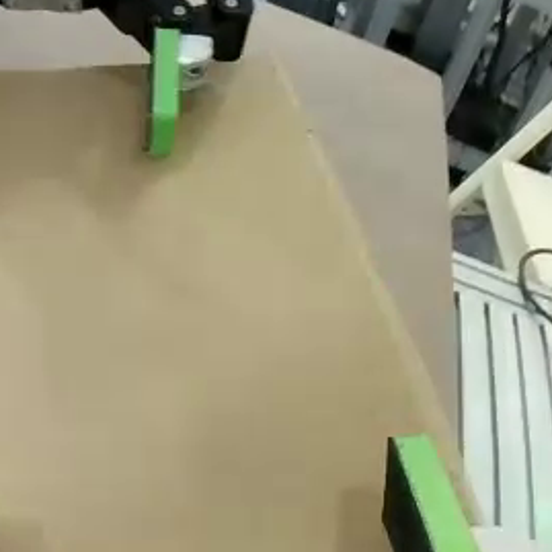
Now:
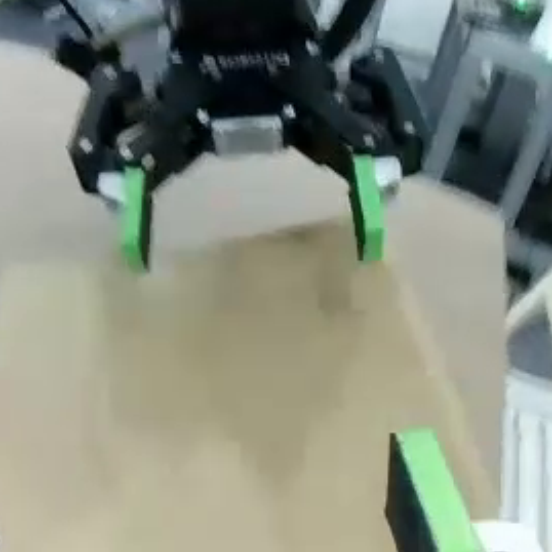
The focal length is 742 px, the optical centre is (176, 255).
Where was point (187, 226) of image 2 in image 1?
[86, 58]
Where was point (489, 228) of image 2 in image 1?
[431, 86]
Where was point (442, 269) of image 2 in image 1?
[379, 119]
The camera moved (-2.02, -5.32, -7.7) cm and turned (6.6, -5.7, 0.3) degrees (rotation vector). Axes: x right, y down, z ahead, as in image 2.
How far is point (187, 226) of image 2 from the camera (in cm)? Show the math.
Match in image 1: (86, 58)
Lens distortion: too large to triangulate
Depth by eye: about 57.9 cm
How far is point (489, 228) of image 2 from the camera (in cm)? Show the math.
Match in image 1: (431, 86)
Lens distortion: too large to triangulate
Depth by eye: about 68.1 cm
